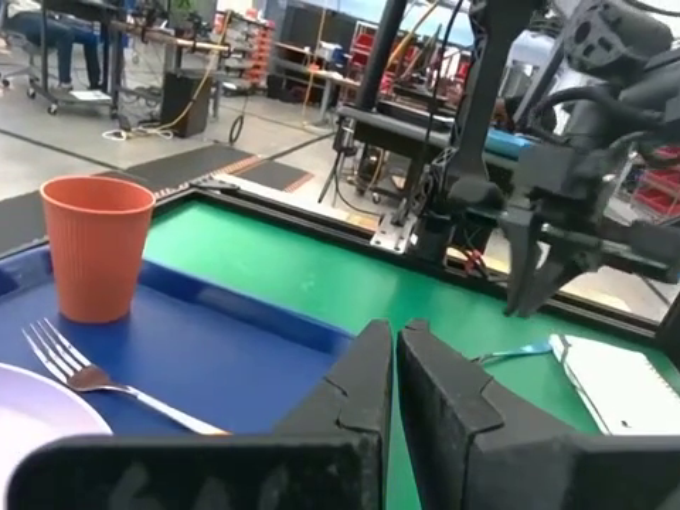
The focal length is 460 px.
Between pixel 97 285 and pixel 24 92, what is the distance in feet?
15.29

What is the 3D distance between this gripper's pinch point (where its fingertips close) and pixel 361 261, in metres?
0.54

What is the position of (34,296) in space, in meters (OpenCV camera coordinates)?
(-0.263, 0.036, 0.399)

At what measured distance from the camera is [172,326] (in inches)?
16.10

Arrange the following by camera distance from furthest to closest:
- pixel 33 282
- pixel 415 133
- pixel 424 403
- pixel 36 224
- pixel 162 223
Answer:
pixel 36 224, pixel 415 133, pixel 162 223, pixel 33 282, pixel 424 403

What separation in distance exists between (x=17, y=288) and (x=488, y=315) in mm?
508

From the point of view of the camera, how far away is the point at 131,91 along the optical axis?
4038 millimetres

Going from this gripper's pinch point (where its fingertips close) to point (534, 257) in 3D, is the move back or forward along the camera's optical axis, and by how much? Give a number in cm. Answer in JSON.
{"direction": "forward", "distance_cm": 25.5}

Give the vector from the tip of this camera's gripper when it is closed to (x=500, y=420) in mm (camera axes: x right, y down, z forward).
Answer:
(8, 2, -49)

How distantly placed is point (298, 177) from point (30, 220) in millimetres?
1949

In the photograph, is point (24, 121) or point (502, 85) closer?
point (502, 85)

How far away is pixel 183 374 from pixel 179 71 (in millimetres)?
4169

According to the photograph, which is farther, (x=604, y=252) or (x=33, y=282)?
(x=33, y=282)

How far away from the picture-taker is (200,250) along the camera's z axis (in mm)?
558

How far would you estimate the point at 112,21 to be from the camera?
3701 mm

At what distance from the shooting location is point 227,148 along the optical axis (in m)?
3.99

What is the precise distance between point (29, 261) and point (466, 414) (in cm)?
45.7

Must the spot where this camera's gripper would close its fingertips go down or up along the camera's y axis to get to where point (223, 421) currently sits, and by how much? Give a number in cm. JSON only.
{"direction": "down", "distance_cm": 9.9}

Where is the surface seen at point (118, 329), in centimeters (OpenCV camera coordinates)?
(-18.7, 6.3, 39.0)

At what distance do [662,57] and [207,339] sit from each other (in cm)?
43.0

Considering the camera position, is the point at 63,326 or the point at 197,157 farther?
the point at 197,157

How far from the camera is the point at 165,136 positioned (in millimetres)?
3851

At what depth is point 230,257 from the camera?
1.843ft

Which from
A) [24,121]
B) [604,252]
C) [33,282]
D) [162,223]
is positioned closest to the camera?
[604,252]

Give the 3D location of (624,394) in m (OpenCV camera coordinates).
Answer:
(0.300, 0.148, 0.472)

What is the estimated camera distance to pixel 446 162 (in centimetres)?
60.6

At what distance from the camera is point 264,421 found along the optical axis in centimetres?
33.7
